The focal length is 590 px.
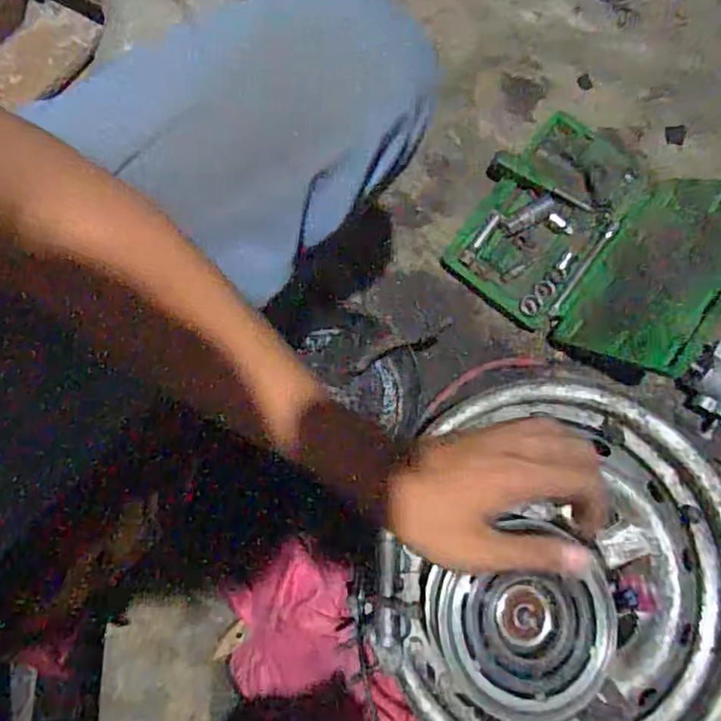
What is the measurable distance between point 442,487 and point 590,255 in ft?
1.679

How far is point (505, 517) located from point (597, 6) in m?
0.723

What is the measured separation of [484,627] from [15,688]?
317 millimetres

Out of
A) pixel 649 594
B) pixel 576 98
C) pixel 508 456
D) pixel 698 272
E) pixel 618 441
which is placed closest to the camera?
pixel 508 456

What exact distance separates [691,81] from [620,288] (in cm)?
29.8

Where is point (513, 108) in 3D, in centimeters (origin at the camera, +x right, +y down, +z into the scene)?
(22.3, -37.2, 85.9)

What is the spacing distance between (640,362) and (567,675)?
465 millimetres

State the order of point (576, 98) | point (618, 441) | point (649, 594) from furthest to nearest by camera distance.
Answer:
point (576, 98) > point (618, 441) > point (649, 594)

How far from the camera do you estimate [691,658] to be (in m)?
0.605

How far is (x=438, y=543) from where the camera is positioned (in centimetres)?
36.7

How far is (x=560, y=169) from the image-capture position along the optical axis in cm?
78.9

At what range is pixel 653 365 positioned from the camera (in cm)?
74.9

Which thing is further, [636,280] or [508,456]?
[636,280]

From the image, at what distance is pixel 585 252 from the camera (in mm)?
766

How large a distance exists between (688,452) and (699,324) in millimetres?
199

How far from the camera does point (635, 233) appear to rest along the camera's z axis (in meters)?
0.759

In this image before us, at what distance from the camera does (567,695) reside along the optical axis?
384 millimetres

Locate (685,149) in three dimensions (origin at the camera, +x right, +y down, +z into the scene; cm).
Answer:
(44.2, -29.1, 82.3)

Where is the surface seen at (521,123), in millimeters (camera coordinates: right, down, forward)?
(236, -351, 868)

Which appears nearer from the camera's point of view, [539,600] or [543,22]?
[539,600]

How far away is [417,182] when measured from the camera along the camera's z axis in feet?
2.626

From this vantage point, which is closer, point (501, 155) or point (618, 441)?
point (618, 441)

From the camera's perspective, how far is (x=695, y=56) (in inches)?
30.19
